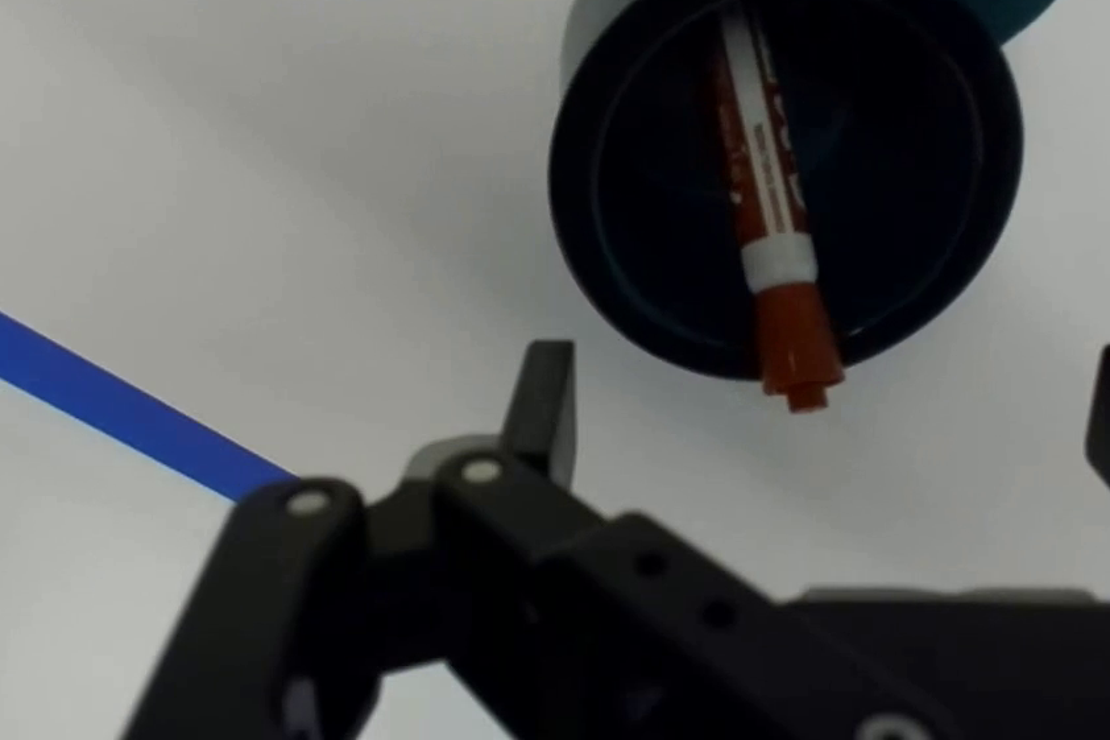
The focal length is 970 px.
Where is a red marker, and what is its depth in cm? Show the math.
Position in the image: (766, 166)
Edges: (735, 220), (802, 205)
Apparent size = sqrt((802 - 735)^2 + (220 - 205)^2) = 69 px
Actual size ≈ 1.6 cm
Depth = focal length * actual size / apparent size = 970 * 1.6 / 69 = 22.5 cm
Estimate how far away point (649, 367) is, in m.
0.336
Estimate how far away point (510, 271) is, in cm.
31.3
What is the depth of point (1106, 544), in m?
0.400
